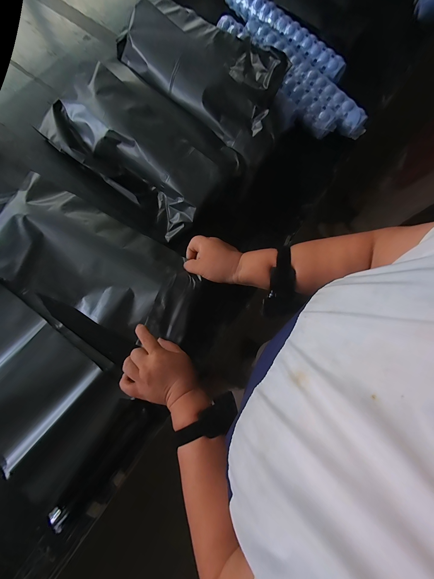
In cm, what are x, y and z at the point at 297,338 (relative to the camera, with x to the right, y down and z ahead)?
(8.2, 5.0, 24.7)

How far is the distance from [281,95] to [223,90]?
16.0 cm

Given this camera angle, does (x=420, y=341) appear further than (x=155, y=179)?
No

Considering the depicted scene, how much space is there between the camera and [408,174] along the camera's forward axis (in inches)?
33.91

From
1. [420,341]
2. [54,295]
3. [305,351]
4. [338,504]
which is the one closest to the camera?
[338,504]

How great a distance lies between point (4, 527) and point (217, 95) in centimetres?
82.6

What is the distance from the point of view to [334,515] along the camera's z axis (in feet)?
0.46

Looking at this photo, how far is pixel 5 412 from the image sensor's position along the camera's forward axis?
41.8 centimetres

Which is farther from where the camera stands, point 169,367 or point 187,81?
point 187,81

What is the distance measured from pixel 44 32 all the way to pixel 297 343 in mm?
913

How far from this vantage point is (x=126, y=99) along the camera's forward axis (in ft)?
1.52

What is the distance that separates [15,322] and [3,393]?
0.397 feet

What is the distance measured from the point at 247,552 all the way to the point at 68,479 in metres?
0.37

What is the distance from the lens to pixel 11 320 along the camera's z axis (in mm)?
443

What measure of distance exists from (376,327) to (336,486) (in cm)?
11.2

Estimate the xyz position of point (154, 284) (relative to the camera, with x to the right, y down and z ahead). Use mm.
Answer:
(-112, -9, 441)

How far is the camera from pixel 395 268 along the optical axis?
0.22 meters

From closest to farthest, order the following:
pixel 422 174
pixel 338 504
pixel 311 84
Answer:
pixel 338 504 < pixel 311 84 < pixel 422 174

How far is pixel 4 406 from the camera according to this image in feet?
1.38

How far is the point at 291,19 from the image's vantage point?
58.2 cm

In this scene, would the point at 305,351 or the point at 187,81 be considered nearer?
the point at 305,351

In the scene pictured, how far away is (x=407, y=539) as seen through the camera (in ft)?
0.38

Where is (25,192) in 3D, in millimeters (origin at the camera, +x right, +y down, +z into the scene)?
(-347, -175, 444)
